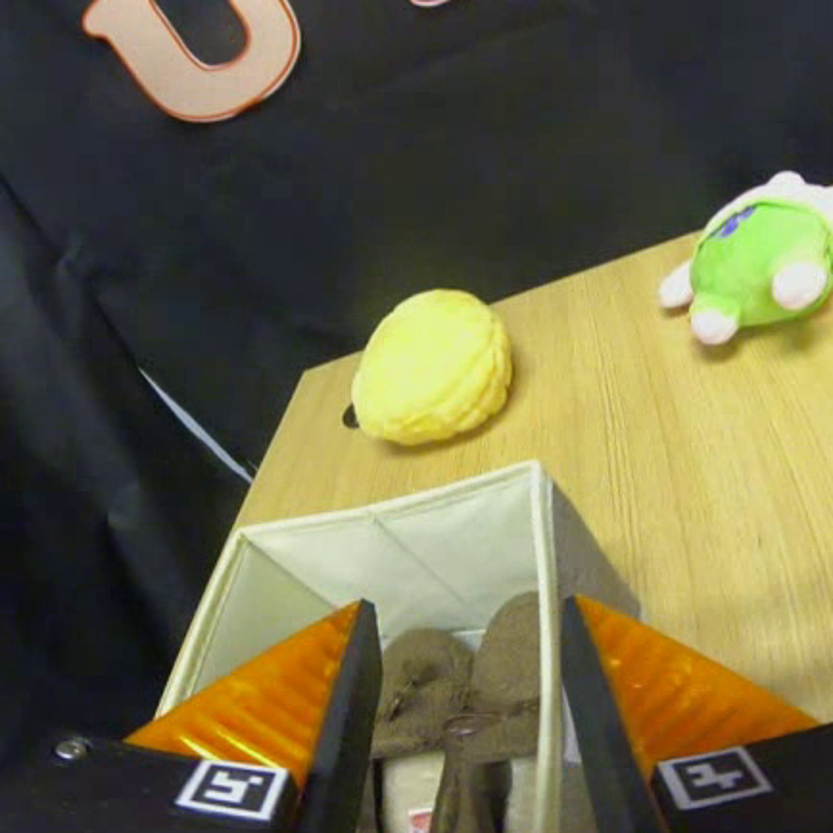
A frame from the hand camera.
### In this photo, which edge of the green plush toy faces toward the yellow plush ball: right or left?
left

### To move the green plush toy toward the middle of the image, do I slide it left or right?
left

